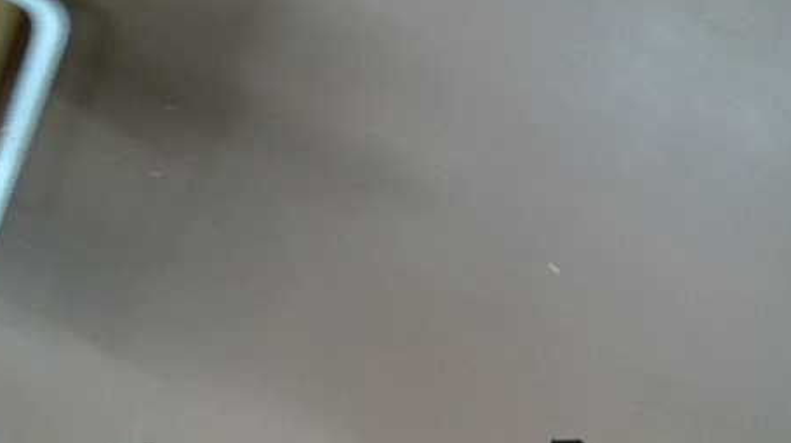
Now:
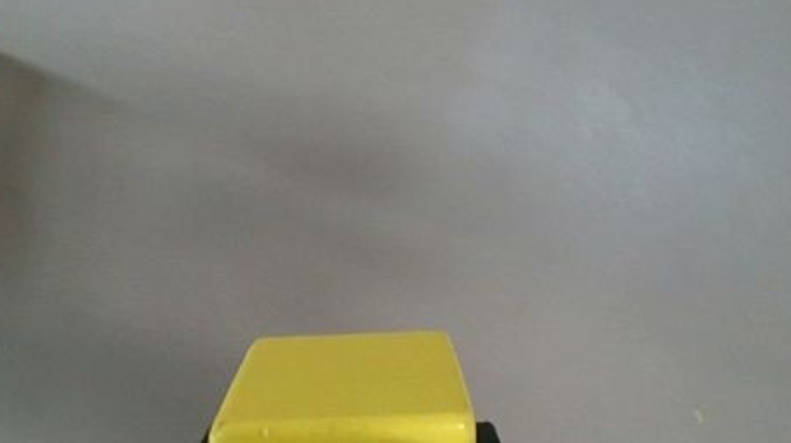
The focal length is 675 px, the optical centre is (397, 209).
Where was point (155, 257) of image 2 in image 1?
[373, 166]
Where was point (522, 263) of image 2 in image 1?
[731, 215]
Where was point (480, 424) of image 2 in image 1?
on the gripper
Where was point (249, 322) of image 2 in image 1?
[457, 238]
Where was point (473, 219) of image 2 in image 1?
[696, 170]
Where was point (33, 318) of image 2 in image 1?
[235, 209]
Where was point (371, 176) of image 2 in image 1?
[607, 116]
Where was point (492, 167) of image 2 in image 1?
[726, 124]
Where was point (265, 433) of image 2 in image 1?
out of view
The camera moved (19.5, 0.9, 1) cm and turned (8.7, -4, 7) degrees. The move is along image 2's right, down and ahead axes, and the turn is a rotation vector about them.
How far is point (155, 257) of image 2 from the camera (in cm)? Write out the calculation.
Same point in image 1: (373, 166)
Lens distortion: small
With the camera's turn undone = (373, 166) rotated by (-8.7, 4, -7) degrees = (421, 269)
Shift in x = 421 - 155 = 266 px
Pixels from centre = 421 - 397 = 24 px
Depth = (focal length * move right - pixels from centre * move ahead) / shift = (675 * 19.5 - 24 * 1) / 266 = (13162.5 - 24) / 266 = 13138.5 / 266 = 49.4 cm
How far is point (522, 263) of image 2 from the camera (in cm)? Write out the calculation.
Same point in image 1: (731, 215)
Lens distortion: small
With the camera's turn undone = (731, 215) rotated by (-8.7, 4, -7) degrees = (800, 274)
Shift in x = 800 - 522 = 278 px
Pixels from centre = 800 - 397 = 403 px
Depth = (focal length * move right - pixels from centre * move ahead) / shift = (675 * 19.5 - 403 * 1) / 278 = (13162.5 - 403) / 278 = 12759.5 / 278 = 45.9 cm
